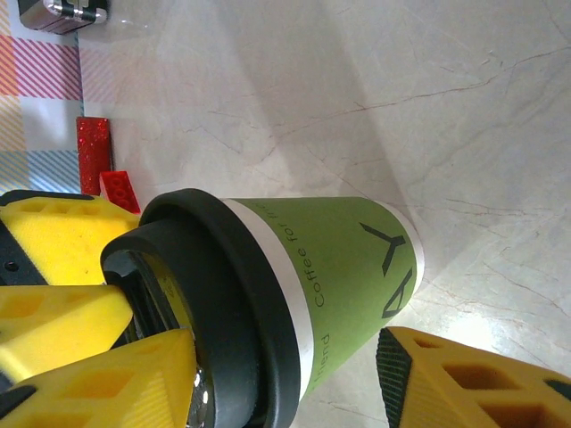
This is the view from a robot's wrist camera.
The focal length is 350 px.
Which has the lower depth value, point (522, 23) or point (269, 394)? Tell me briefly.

Point (269, 394) is in front.

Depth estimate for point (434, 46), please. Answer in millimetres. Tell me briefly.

155 millimeters from the camera.

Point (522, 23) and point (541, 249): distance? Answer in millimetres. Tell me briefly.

Approximately 86 millimeters.

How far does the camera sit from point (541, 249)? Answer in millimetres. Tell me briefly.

136 millimeters from the camera.

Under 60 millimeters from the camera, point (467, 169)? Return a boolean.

False

